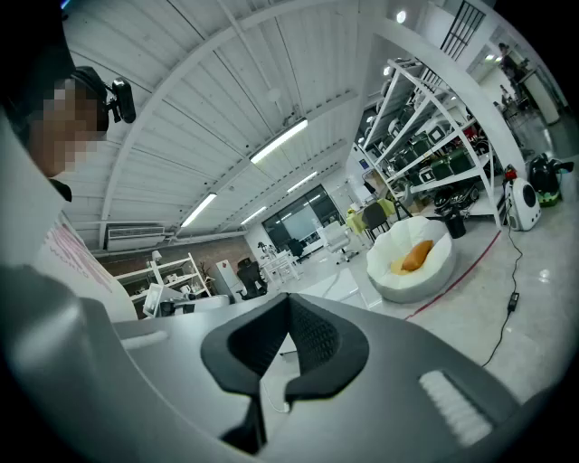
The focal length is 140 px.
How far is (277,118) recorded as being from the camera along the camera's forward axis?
2.009 metres

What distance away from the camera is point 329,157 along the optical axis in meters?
4.422

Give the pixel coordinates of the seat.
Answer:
[432,271]

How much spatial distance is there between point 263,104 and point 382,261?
2602 millimetres

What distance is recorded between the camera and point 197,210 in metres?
2.540

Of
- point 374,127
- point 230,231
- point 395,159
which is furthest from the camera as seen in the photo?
point 230,231

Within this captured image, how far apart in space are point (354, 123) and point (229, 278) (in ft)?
18.528

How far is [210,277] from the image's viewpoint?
3.704 metres

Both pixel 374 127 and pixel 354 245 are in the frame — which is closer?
pixel 374 127

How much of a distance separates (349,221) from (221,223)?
4.402 m

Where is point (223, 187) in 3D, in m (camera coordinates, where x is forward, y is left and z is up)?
(2.677, 1.429, 0.848)

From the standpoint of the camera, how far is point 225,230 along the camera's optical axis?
16.250 ft

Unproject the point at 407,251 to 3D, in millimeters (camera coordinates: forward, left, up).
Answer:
(1186, -1254, -262)

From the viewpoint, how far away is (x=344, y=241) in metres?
2.765

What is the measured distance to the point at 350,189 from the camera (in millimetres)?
5102

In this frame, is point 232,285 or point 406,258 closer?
point 406,258

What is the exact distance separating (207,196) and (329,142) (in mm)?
3629

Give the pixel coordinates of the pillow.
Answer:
(418,254)

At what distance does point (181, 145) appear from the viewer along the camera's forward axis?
1.471 metres
